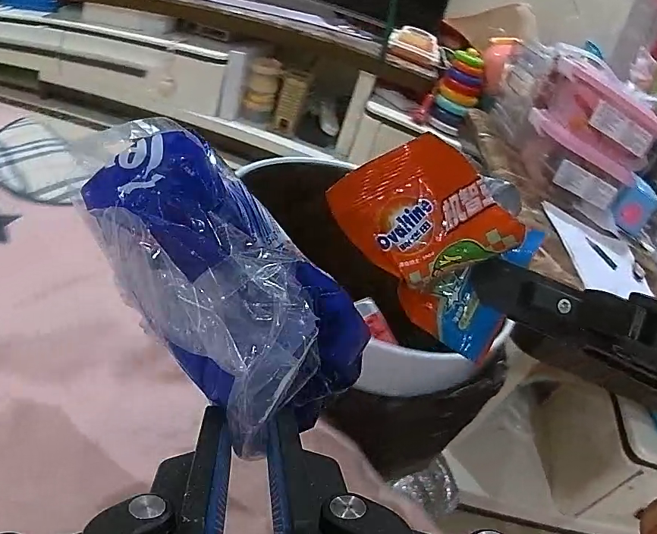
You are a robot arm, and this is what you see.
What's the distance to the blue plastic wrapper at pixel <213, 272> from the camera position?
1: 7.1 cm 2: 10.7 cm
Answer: 2
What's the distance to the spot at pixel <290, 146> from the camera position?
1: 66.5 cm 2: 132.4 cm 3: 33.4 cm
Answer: 2
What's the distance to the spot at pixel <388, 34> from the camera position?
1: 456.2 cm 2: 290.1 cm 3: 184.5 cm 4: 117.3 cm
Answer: 4
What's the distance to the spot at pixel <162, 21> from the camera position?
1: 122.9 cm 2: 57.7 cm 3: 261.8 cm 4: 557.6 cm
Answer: 1
